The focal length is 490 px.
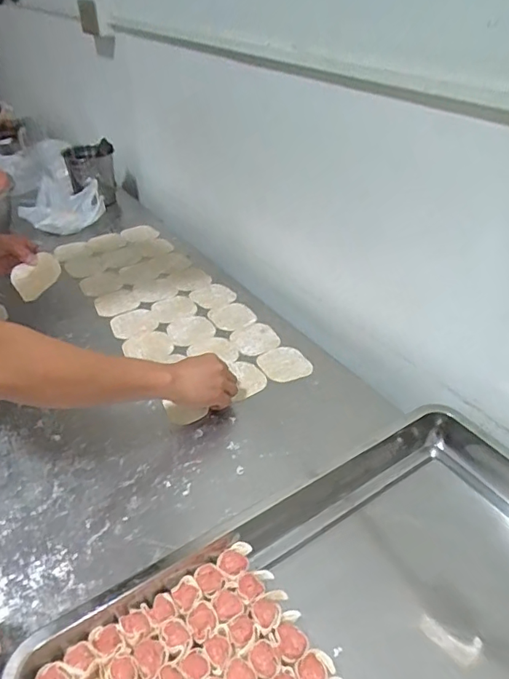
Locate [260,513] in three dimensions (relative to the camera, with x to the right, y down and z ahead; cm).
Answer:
(0.7, 19.3, 54.8)

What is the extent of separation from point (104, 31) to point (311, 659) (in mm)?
1199

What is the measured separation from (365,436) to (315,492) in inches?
4.38

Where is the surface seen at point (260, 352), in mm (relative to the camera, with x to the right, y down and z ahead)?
(10, 22, 830)

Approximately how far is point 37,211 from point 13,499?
28.74 inches

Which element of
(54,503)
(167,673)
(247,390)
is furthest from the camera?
(247,390)

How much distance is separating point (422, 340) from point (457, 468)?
0.184 metres

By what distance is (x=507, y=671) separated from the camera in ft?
1.569

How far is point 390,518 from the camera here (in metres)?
0.590

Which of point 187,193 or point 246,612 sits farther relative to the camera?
point 187,193

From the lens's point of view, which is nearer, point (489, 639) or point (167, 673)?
point (167, 673)

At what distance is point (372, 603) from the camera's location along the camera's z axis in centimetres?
52.3

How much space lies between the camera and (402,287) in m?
0.752

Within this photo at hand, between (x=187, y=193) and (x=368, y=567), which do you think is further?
(x=187, y=193)

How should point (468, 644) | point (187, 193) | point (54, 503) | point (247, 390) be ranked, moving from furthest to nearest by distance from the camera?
1. point (187, 193)
2. point (247, 390)
3. point (54, 503)
4. point (468, 644)

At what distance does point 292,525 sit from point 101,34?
1.062 metres

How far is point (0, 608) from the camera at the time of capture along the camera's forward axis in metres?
0.508

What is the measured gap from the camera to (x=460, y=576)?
537 mm

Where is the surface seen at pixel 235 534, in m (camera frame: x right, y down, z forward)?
(-0.021, 0.213, 0.539)

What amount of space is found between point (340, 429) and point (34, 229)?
86.2 cm

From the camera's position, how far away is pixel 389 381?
2.470 ft

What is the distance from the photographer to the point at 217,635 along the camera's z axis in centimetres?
46.3

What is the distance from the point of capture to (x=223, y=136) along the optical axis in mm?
1133
